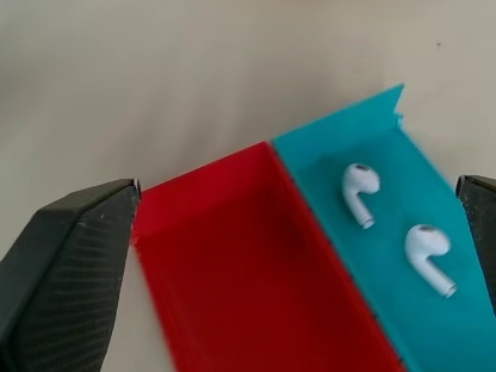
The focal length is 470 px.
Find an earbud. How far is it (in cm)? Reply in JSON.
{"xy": [428, 241], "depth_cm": 19.9}
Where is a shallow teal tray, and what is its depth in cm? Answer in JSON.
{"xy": [346, 136], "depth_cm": 23.9}
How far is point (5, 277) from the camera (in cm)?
6.2
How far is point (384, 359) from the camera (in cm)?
16.9
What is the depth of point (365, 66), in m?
0.29
